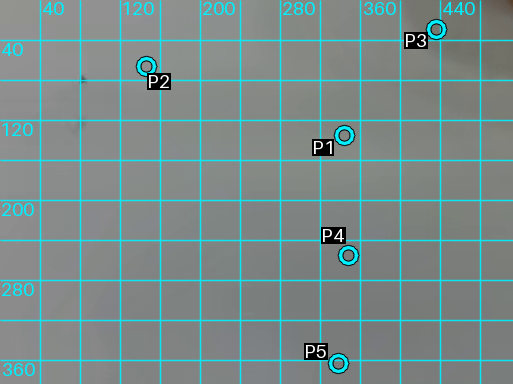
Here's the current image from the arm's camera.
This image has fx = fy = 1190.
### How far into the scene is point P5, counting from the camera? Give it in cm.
It's about 44.3 cm away.

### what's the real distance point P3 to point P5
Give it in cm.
Somewhere around 15.9 cm.

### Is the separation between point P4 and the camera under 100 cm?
Yep.

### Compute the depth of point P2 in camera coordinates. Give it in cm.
The camera is 51.0 cm from point P2.

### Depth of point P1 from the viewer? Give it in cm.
The depth is 49.0 cm.

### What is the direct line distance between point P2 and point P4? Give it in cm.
Around 12.2 cm, point to point.

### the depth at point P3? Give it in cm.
Roughly 51.2 cm from the viewpoint.

